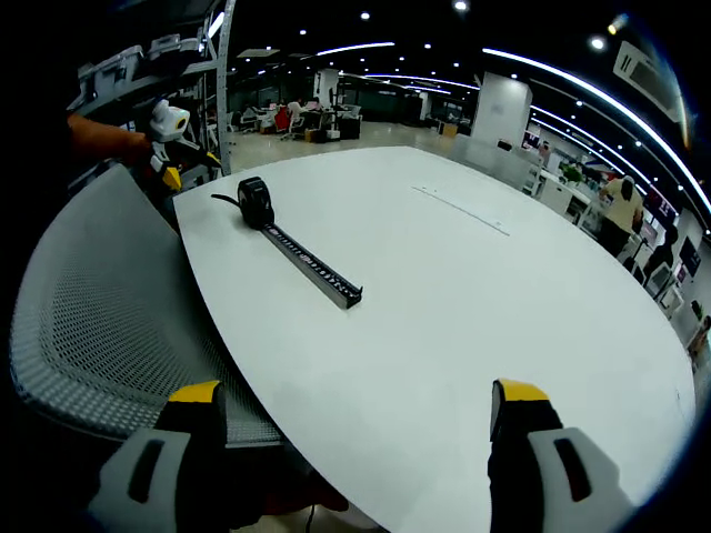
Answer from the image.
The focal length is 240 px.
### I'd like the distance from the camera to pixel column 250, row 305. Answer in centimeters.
27.0

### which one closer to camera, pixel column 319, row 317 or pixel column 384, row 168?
pixel column 319, row 317

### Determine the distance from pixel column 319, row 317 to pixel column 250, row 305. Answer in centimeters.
9.0

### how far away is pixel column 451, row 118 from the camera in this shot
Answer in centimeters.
507.2

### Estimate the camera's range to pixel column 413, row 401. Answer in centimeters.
20.1

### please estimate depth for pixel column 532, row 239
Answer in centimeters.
49.6

